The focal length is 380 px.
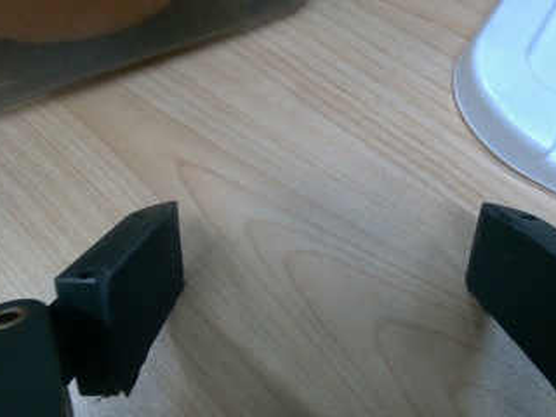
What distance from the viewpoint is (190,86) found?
0.137 meters

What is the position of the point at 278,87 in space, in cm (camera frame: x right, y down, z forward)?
(0.0, -4.3, 13.5)

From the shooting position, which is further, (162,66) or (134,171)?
(162,66)

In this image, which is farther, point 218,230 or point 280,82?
point 280,82

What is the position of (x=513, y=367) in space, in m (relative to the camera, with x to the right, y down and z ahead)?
(0.057, 0.039, 0.090)

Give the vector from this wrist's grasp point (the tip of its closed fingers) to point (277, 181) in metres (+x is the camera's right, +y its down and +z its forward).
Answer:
(-0.012, -0.015, 0.005)

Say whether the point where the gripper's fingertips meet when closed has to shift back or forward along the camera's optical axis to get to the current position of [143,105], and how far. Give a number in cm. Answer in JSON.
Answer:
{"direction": "forward", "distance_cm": 2.1}

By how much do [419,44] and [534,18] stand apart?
0.040 m

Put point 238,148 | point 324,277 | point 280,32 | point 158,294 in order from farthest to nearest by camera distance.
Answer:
1. point 280,32
2. point 238,148
3. point 324,277
4. point 158,294

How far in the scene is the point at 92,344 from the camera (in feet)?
0.203

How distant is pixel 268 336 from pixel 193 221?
3.9cm

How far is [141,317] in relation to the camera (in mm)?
71

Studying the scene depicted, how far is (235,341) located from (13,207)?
8.0 centimetres

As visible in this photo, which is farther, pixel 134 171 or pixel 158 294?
pixel 134 171

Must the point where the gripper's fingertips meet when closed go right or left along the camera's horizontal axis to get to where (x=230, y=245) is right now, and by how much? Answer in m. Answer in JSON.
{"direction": "left", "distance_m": 0.025}

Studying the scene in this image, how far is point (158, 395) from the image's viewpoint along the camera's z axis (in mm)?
90

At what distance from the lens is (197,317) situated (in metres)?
0.098

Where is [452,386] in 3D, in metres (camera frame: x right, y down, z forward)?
(0.042, 0.042, 0.088)

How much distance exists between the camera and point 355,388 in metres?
0.089

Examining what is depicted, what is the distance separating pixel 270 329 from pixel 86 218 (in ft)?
0.209

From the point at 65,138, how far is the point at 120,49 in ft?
0.127

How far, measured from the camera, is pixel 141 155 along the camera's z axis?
0.403 feet

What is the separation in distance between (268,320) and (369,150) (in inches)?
2.45

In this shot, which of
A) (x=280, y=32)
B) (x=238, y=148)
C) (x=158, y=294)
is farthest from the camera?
(x=280, y=32)

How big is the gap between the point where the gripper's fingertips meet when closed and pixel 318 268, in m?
0.013

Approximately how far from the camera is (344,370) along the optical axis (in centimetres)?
9.1

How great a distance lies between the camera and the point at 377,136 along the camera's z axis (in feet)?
0.406
